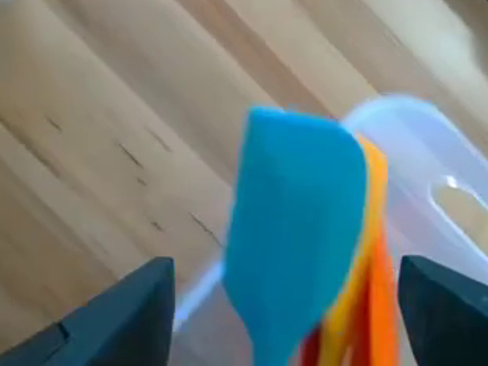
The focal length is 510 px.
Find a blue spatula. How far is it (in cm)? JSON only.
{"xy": [302, 177], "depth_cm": 13.9}
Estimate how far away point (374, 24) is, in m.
0.254
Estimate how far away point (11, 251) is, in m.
0.182
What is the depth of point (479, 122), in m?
0.263
